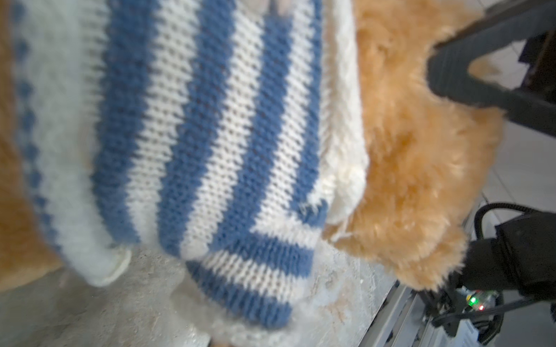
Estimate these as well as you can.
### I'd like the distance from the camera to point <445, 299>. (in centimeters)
34.3

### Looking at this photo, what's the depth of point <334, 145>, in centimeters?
7.0

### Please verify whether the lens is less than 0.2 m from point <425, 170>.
yep

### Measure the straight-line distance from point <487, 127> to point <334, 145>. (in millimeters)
82

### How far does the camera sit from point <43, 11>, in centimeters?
3.9

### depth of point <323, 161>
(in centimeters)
6.9

